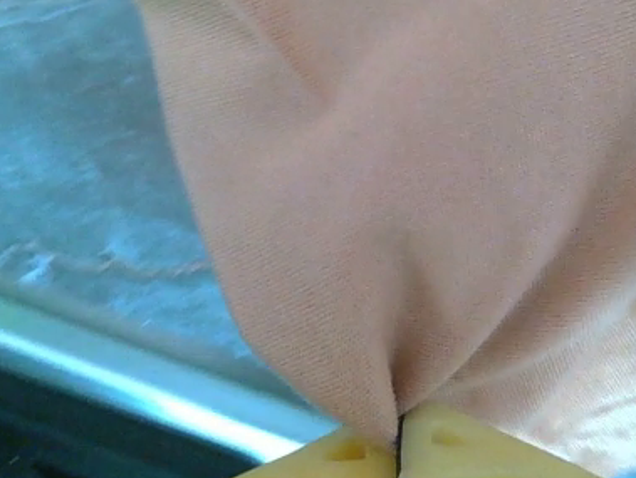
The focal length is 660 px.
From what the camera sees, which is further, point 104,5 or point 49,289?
point 49,289

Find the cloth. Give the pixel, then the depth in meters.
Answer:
(534, 77), 0.081 meters

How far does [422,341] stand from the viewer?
0.305 feet

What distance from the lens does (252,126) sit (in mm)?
91

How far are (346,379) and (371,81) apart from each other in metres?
0.040

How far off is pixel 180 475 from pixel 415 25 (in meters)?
0.108

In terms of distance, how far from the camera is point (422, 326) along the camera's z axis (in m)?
0.093

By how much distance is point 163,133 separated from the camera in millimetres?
105

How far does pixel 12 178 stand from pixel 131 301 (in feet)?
0.099

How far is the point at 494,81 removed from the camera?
3.23 inches

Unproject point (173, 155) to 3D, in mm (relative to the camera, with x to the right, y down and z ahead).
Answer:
(-23, -14, 107)

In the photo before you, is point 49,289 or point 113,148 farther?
point 49,289

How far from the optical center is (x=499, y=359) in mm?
101

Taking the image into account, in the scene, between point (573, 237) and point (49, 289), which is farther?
point (49, 289)

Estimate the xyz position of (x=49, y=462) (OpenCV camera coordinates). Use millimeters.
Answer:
(-57, 48, 152)

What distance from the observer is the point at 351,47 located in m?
0.084

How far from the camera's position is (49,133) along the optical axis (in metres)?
0.111

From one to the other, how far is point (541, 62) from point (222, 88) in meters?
0.042
